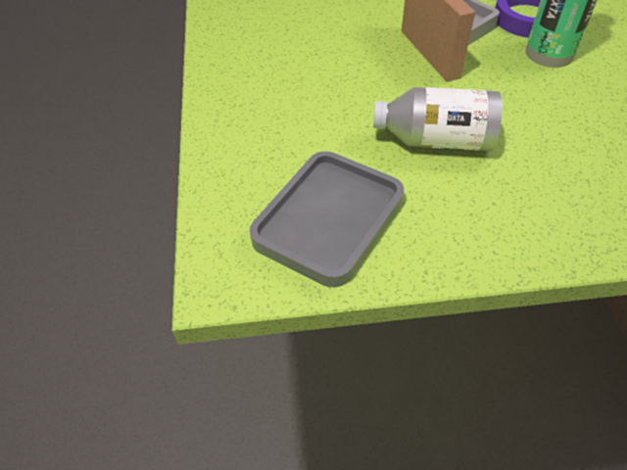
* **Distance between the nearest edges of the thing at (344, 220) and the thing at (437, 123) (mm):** 51
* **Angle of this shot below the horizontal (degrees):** 51
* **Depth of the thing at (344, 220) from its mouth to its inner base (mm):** 10
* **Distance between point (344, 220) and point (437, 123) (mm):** 148
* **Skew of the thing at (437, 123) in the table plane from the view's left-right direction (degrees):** 6
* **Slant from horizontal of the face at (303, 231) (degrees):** 0
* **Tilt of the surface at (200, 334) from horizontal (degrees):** 90
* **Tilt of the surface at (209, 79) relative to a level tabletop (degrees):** 0
